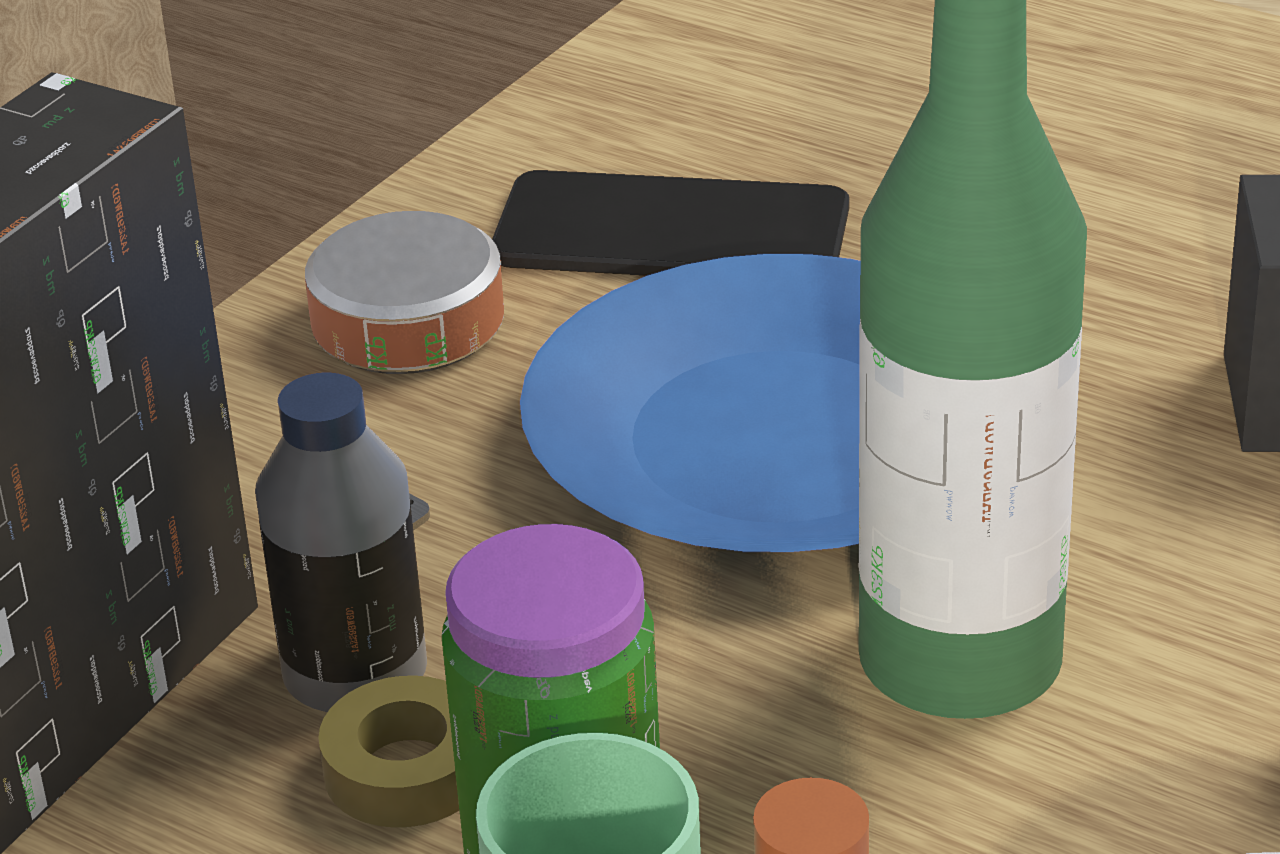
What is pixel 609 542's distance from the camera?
3.058 feet

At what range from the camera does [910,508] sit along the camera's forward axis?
3.329 ft

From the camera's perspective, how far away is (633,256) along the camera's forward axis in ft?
4.297

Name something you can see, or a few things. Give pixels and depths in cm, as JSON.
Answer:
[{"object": "plate", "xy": [711, 403], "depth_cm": 122.2}, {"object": "can", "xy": [404, 292], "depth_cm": 124.4}]

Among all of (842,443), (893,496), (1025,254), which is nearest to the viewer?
(1025,254)

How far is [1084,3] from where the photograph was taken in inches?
59.24

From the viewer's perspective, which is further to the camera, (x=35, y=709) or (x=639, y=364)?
(x=639, y=364)

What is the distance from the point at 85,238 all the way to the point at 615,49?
0.556 m

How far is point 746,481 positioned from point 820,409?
0.058 meters

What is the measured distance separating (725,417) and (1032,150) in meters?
0.292

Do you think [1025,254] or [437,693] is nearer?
[1025,254]

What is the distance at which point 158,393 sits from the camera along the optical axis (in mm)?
1033

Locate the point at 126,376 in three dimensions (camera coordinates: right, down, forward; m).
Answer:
(-0.178, -0.018, 1.013)

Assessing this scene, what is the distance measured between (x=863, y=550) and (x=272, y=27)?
79.66 inches

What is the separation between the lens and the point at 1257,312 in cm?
114.6

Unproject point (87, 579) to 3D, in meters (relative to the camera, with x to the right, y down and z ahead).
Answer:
(-0.194, 0.054, 1.025)

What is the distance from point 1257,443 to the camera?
1183mm

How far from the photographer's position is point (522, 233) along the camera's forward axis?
132.9 cm
